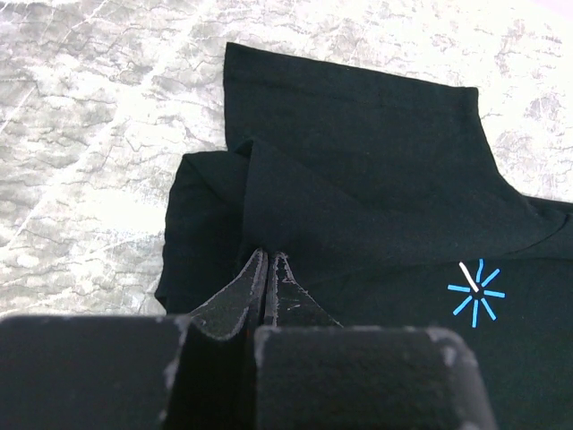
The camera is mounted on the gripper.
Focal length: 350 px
The camera is separated from the point at (x=175, y=288) by 205 mm.
The camera's distance to the point at (x=525, y=344) comes out to 271 mm.
The point at (x=275, y=87) is at a depth of 229 mm.
The depth of the point at (x=451, y=68) is 271 mm.
